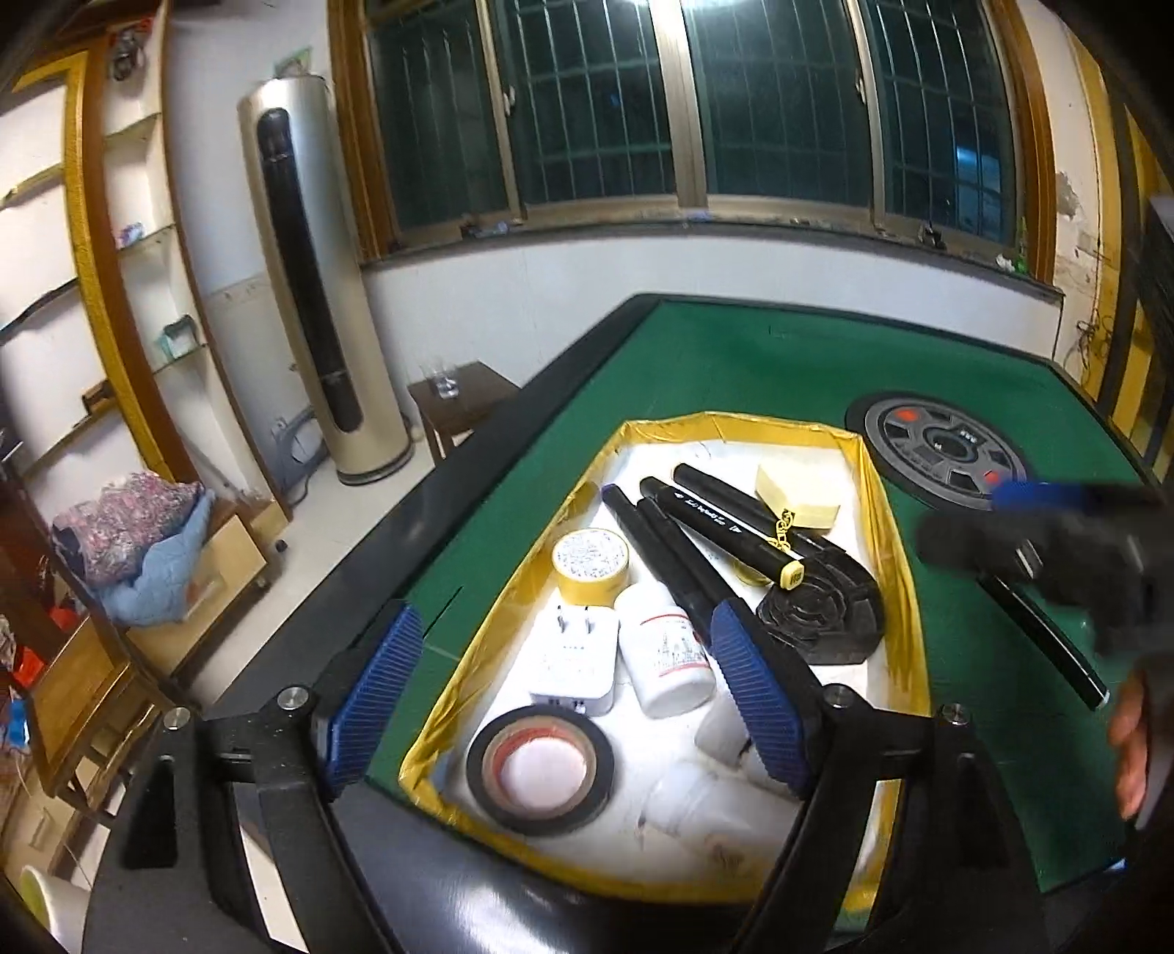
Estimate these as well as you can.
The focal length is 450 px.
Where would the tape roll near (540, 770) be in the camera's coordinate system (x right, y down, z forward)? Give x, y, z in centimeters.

(-1.0, 11.5, 15.7)

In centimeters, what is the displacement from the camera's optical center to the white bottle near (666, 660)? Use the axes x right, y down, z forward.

(4.1, 7.0, 17.0)

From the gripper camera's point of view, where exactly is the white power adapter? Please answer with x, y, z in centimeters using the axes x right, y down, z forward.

(0.2, 7.5, 18.6)

